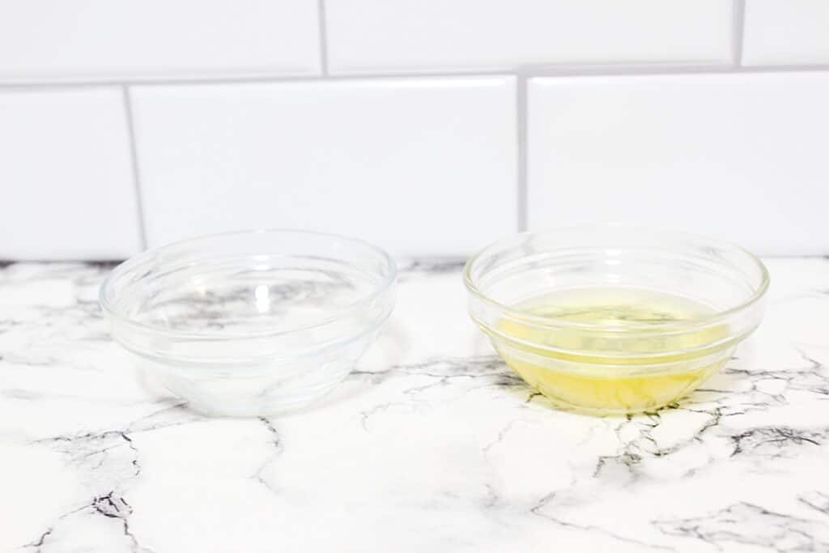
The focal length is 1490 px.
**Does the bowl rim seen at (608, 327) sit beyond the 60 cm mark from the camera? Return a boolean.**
false

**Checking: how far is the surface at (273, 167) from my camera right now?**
The depth is 59.5 cm.

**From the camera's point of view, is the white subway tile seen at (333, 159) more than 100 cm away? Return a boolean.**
false

